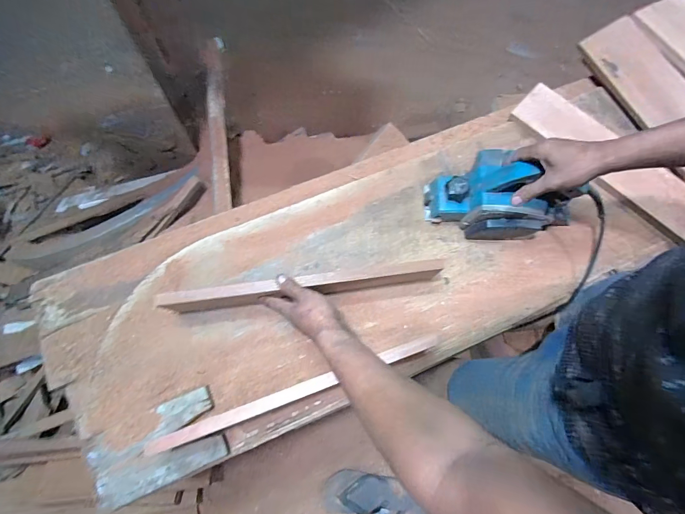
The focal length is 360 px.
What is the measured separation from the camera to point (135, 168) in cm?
154.0

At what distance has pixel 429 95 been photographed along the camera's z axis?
184.5 cm

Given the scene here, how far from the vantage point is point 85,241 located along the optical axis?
3.669ft

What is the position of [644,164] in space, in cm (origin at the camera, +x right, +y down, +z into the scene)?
(38.1, -11.7, 45.8)

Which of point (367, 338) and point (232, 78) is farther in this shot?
point (232, 78)

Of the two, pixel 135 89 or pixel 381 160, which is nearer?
pixel 381 160

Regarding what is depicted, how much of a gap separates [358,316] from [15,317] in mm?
1099

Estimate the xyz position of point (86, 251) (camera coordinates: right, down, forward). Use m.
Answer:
(-0.782, -0.016, 1.108)

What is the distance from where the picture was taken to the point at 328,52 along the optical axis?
69.67 inches

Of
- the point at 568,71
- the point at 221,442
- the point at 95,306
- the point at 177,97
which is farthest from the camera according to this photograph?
the point at 568,71

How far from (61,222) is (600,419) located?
153.1 centimetres

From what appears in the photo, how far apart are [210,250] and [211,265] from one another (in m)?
0.032

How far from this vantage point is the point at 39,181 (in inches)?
53.90

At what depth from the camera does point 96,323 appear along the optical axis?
668mm

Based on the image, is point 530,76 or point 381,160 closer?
point 381,160

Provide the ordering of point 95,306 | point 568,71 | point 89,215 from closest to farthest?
point 95,306
point 89,215
point 568,71

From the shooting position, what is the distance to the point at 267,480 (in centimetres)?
109.4

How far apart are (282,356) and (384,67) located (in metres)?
1.695

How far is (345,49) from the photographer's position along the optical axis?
1797 millimetres

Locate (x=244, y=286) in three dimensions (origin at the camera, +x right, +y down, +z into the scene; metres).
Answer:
(-0.155, 0.046, 0.574)

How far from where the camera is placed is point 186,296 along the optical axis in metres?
0.569

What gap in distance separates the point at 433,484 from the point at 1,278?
1.503 m

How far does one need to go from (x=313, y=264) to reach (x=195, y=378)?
0.937ft
